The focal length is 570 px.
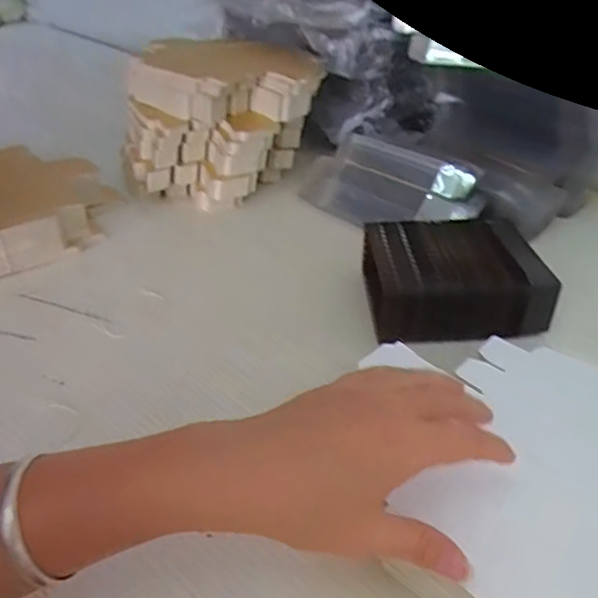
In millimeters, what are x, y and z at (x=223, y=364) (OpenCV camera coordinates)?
(-62, 54, 469)

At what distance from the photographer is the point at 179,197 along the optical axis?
2.199ft

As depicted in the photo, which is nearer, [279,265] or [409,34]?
[279,265]

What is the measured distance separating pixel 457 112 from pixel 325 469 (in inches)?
22.27

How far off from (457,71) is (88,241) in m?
0.447

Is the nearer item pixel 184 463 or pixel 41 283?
pixel 184 463

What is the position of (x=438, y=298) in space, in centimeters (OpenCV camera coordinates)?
(10.5, 0.0, 42.9)

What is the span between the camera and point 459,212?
55.9 centimetres

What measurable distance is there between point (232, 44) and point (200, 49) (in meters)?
0.046

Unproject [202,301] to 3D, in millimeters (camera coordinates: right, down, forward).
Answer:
(-86, 2, 513)

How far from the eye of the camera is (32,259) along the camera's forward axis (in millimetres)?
552

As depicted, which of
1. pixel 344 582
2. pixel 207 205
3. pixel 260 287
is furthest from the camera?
pixel 207 205

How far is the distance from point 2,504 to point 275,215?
415 millimetres

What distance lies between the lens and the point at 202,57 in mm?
751

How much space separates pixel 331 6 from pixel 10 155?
390 millimetres

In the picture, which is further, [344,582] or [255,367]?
[255,367]

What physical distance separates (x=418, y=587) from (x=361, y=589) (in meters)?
0.028

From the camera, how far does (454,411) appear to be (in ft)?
0.895

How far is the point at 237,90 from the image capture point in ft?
2.030

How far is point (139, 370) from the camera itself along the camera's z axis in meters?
0.457

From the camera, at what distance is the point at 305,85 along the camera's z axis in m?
0.616

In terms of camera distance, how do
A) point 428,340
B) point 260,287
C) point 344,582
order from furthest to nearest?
point 260,287
point 428,340
point 344,582

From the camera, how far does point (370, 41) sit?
0.668 meters
